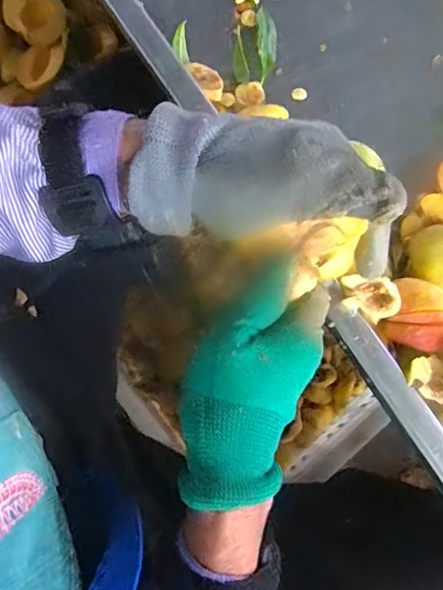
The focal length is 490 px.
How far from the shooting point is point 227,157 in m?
0.232

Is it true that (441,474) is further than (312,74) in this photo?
No

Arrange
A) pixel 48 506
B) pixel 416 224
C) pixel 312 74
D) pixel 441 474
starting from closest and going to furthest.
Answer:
1. pixel 48 506
2. pixel 441 474
3. pixel 416 224
4. pixel 312 74

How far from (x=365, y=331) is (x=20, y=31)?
497 millimetres

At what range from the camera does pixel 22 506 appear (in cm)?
23.2

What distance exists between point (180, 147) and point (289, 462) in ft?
1.403

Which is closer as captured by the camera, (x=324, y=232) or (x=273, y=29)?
(x=324, y=232)

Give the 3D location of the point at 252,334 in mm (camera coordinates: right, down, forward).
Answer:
(16, 19, 248)

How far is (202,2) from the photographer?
0.443 metres

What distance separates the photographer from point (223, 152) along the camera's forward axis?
0.233m

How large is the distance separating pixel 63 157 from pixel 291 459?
435mm

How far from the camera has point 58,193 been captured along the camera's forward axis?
10.01 inches

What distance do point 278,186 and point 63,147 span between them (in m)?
0.111

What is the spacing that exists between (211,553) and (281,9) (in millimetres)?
444

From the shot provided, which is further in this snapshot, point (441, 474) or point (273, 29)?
point (273, 29)

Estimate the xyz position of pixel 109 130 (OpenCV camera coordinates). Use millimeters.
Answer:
(-55, -82, 243)

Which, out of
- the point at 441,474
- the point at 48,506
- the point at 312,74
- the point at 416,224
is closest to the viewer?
the point at 48,506

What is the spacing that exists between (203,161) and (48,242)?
105 millimetres

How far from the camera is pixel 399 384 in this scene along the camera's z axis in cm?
32.7

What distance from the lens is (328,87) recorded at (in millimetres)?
432

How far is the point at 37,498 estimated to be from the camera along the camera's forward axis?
0.244 metres

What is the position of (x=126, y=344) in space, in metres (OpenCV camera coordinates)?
(-0.115, 0.059, 0.609)

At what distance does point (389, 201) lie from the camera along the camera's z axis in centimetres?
23.0
